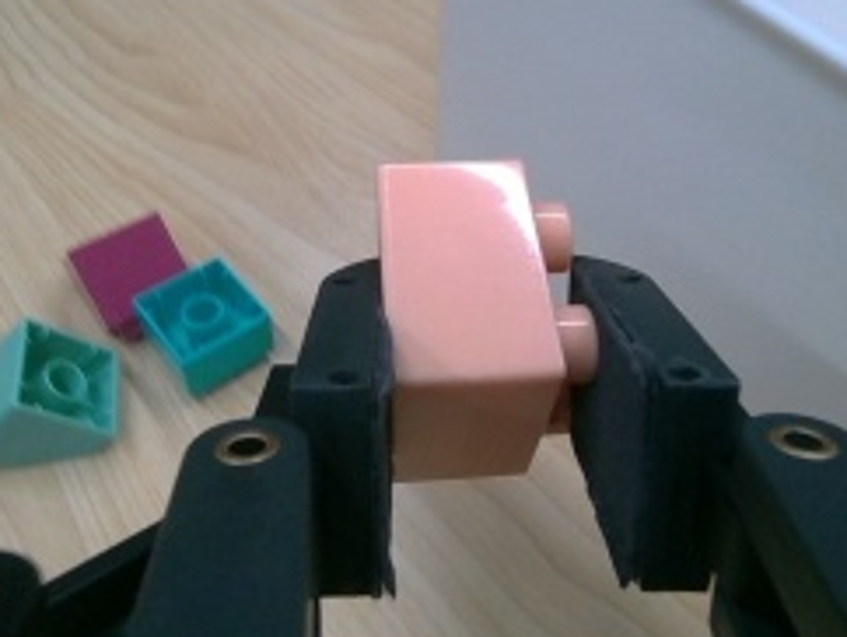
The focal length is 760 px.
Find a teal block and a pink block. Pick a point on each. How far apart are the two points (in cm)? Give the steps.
Teal block: at (40, 414), depth ≈ 20.6 cm
Pink block: at (124, 260), depth ≈ 24.4 cm
Offset across the image ≈ 4.3 cm
Depth offset = 24.4 - 20.6 = 3.8 cm
Total distance = sqrt(offset across the image^2 + depth offset^2) = sqrt(4.3^2 + 3.8^2) = 5.7 cm
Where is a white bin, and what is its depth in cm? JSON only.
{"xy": [820, 85], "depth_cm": 12.2}
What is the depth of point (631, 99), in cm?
16.6
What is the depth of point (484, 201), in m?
0.11
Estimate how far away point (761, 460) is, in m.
0.07
